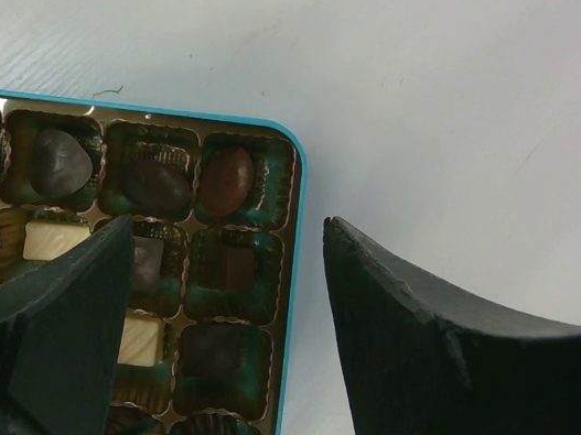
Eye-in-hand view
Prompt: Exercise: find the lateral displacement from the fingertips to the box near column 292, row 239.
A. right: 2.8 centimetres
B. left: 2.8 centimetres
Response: A

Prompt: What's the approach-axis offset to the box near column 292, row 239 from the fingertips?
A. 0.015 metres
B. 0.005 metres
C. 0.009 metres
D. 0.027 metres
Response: D

